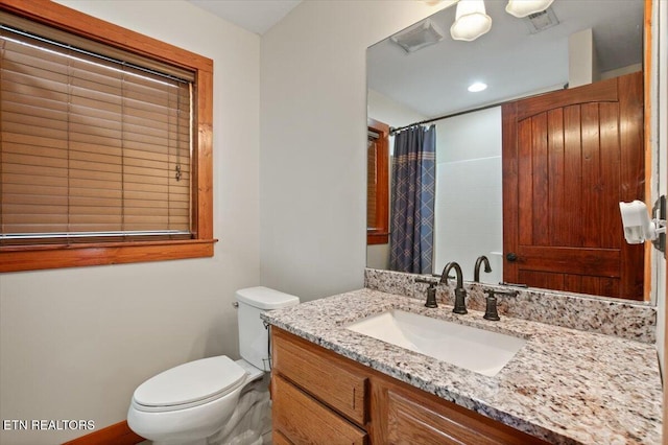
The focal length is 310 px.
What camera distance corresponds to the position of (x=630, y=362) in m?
0.69

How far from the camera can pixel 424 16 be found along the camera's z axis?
130cm

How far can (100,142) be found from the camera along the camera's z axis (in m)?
1.61

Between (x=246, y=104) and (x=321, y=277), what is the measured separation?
1.31 meters

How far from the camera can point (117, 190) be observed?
1662 millimetres

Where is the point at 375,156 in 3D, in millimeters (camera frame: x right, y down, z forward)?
(200, -322, 1500)

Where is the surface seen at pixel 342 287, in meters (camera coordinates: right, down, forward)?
(0.05, 0.34, 1.63)

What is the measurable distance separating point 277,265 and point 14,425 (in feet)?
4.55

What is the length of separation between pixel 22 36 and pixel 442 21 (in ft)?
6.14

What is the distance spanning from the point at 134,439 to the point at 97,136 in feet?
5.28

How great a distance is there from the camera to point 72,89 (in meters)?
1.53

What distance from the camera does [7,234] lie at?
54.6 inches

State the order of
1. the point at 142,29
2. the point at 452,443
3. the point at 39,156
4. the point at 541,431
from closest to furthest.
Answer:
the point at 541,431 → the point at 452,443 → the point at 39,156 → the point at 142,29

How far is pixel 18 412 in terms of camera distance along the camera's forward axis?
137 centimetres

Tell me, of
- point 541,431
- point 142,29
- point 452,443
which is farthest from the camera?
point 142,29

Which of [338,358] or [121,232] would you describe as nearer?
[338,358]

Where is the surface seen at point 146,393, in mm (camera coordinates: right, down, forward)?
(-794, 723, 1310)

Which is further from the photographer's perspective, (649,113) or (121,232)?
(121,232)

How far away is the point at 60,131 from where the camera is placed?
150 centimetres

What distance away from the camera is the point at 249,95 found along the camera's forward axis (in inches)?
85.4

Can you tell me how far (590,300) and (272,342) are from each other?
99 cm

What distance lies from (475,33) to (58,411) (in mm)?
2450

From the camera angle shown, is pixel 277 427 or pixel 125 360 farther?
pixel 125 360
